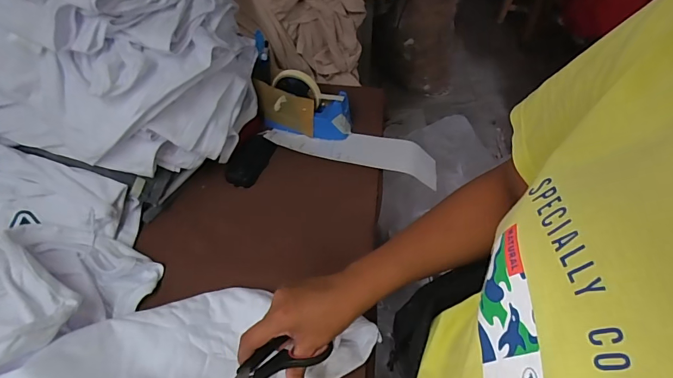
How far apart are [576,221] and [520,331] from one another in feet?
0.218

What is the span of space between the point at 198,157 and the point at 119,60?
167 millimetres

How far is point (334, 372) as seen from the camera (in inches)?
16.95

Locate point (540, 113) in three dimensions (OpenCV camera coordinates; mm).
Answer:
(168, -62, 320)

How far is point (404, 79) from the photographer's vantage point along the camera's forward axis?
6.630 feet

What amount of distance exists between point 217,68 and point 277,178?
0.196 meters

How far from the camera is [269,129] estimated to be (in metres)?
0.718

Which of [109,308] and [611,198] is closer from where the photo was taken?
[611,198]

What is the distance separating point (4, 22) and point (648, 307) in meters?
0.627

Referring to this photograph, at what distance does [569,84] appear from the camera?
0.957 ft

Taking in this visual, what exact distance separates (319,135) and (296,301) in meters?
0.398

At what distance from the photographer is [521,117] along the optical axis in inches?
13.77

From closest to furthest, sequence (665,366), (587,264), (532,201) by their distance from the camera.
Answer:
1. (665,366)
2. (587,264)
3. (532,201)

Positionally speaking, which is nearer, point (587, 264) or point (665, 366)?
point (665, 366)

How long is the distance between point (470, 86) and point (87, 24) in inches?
79.49

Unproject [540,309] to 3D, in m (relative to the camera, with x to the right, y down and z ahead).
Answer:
(0.109, 0.065, 0.208)

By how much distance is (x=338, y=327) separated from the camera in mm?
375

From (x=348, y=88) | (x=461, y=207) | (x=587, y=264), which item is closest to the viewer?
(x=587, y=264)

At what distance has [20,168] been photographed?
519mm

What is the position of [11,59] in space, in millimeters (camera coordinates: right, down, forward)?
(-390, -156, 466)

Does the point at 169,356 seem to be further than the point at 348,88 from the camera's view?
No

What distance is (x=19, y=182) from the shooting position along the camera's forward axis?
517 millimetres

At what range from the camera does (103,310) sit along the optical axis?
0.476 m
